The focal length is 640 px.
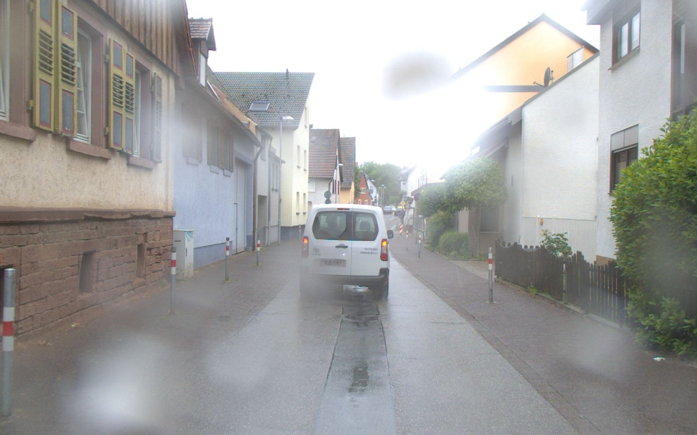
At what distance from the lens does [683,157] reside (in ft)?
22.7

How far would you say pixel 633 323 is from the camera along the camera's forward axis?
818cm

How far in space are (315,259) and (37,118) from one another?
6.02 m

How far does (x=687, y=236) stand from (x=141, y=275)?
27.7ft

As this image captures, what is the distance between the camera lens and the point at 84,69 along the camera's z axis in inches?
358

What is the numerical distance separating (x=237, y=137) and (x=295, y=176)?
15.5m

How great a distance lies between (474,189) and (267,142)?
434 inches

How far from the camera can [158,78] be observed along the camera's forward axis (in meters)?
11.5

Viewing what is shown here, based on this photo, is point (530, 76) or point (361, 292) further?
point (530, 76)

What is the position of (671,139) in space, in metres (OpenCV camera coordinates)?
(3.78, -0.87, 7.46)

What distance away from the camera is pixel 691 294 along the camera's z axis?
678 cm

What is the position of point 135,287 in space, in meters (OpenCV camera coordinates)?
(-3.50, 1.09, 10.53)

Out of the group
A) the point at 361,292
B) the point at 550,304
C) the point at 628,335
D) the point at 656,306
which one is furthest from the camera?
the point at 361,292

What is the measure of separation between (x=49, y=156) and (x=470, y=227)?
2184 centimetres

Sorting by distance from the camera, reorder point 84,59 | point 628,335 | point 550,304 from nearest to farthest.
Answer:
point 628,335, point 84,59, point 550,304

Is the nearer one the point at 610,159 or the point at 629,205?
the point at 629,205

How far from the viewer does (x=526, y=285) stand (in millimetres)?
13440

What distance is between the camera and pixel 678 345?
6927 mm

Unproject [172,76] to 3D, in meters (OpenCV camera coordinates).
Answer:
(-3.48, -2.64, 12.62)

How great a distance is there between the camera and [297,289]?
13.6m

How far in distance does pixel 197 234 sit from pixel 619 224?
1149 cm

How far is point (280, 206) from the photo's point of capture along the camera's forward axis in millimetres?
32866

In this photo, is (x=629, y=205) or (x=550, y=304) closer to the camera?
(x=629, y=205)
